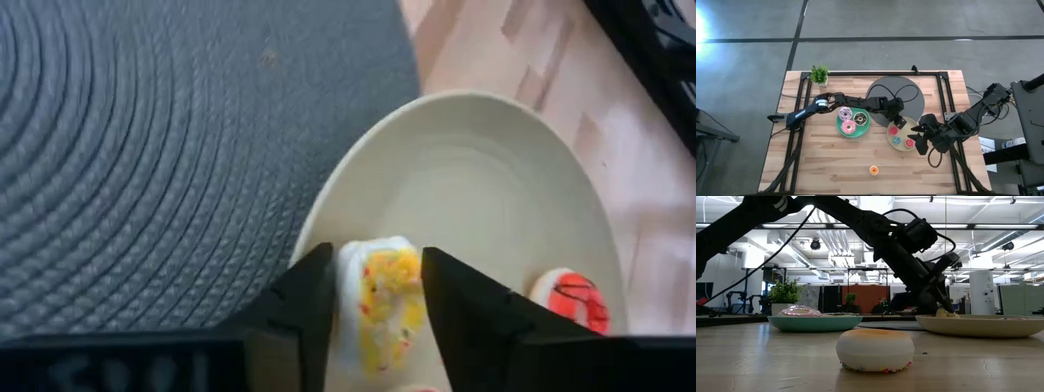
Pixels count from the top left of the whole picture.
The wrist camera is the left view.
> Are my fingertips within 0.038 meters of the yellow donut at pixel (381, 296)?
Yes.
